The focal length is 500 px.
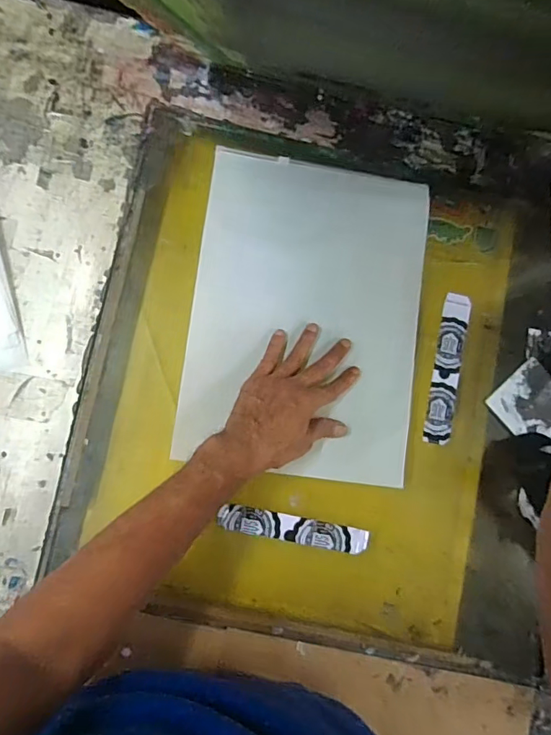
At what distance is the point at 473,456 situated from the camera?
1.936ft

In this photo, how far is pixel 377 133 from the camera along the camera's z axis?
0.586 metres

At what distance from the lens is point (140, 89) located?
56.3cm

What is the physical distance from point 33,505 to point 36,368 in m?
0.139

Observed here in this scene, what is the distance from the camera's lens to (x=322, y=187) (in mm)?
560

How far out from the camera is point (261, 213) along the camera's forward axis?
54.7 cm

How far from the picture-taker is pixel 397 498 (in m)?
0.581

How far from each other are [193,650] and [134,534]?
0.173 metres

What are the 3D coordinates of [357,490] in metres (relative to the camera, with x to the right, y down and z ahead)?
(0.096, 0.145, 0.578)

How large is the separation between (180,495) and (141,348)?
217mm

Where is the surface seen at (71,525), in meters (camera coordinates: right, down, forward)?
(-0.210, 0.162, 0.503)

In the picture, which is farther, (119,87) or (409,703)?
(119,87)

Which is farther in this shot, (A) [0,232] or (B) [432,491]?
(B) [432,491]

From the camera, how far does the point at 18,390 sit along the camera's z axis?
0.510 metres

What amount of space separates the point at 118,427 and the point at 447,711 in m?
0.458

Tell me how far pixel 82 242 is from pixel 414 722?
0.618m

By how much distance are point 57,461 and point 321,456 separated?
0.273 m

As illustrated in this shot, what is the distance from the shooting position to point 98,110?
0.556 m

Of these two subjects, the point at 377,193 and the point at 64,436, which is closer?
the point at 64,436

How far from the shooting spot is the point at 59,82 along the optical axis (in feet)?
1.816

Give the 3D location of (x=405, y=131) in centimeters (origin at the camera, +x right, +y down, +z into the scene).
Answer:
(15.2, -27.5, 58.8)
